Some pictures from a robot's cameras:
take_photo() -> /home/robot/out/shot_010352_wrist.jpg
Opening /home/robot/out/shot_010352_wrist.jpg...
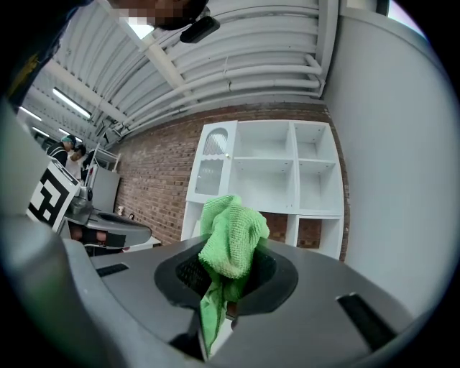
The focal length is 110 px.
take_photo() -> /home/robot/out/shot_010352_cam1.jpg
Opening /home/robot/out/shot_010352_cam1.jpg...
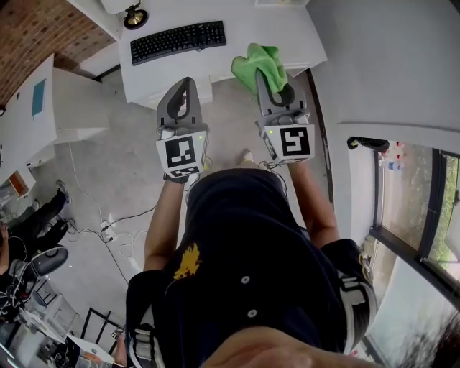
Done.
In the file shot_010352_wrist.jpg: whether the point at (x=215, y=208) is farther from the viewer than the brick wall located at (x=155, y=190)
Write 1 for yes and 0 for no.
0
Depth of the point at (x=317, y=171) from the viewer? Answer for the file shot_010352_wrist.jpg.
26.7 in
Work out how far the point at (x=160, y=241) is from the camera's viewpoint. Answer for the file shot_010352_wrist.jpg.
41.0 in
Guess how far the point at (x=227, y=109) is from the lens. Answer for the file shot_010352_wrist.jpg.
50.2 in
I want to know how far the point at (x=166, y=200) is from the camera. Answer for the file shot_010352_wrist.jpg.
45.8 in
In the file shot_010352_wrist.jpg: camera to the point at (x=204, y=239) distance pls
3.5 in
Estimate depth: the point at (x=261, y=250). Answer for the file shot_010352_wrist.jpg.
2.9 in
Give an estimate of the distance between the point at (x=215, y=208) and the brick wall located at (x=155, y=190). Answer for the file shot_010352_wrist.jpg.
58.7 in
